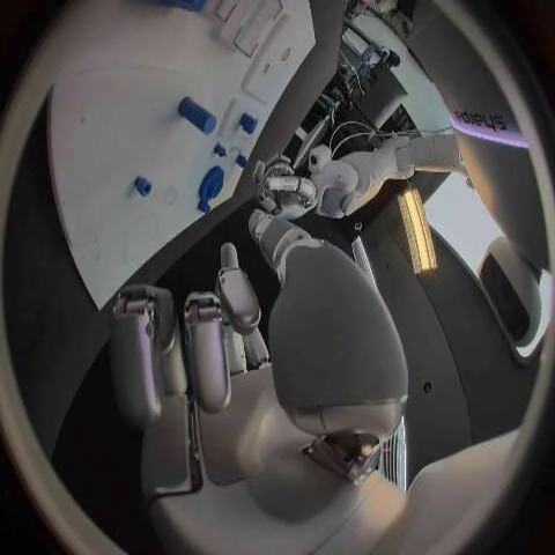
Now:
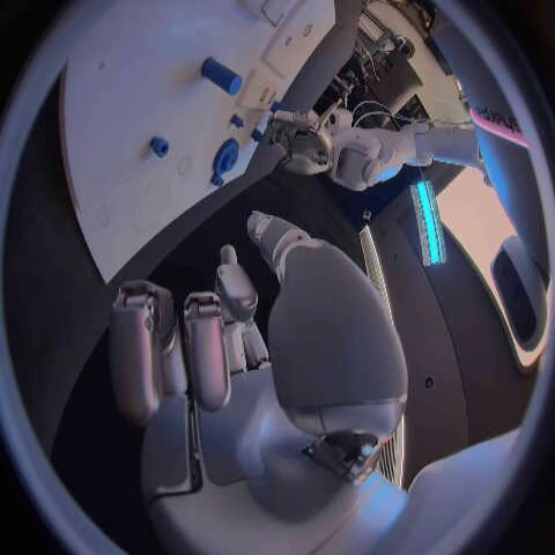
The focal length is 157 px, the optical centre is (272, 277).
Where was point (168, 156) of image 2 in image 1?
[151, 194]
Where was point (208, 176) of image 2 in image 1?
[195, 203]
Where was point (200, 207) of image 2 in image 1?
[189, 232]
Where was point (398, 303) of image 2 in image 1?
[392, 312]
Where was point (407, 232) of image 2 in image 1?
[398, 241]
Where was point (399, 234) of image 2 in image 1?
[390, 243]
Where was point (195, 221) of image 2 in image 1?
[185, 246]
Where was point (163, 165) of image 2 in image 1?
[148, 201]
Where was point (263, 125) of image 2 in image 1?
[247, 151]
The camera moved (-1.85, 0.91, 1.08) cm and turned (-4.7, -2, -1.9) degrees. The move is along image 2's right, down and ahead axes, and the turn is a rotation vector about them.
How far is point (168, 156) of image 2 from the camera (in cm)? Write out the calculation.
Same point in image 1: (151, 194)
Lens distortion: too large to triangulate
Depth ≈ 13.2 cm
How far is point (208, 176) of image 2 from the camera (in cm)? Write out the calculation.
Same point in image 1: (195, 203)
Lens distortion: too large to triangulate
Depth ≈ 25.2 cm
